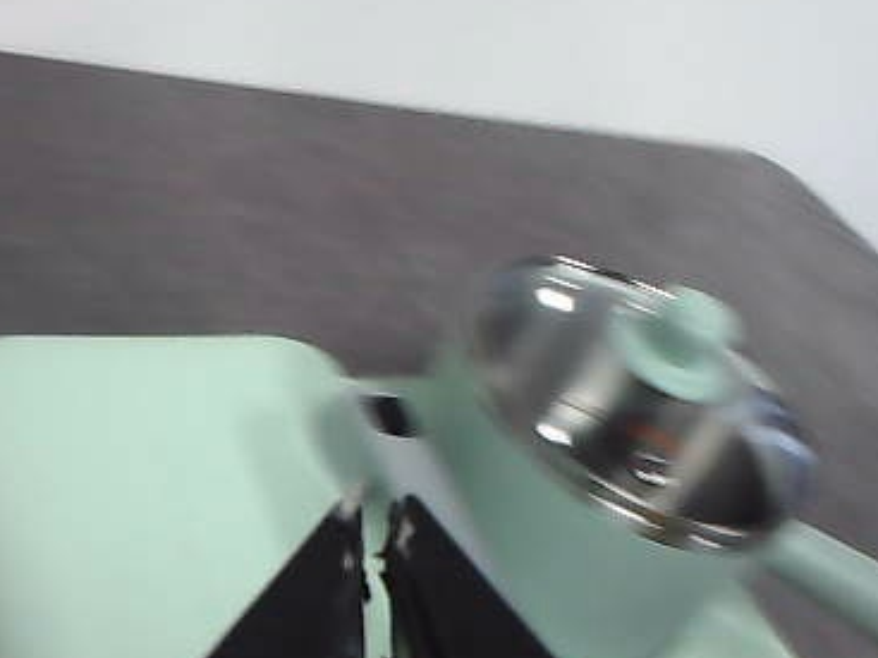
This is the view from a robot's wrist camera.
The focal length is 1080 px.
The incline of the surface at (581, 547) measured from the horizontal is 86°.
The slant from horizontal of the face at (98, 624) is 2°.
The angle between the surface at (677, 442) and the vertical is 74°.
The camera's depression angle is 34°.
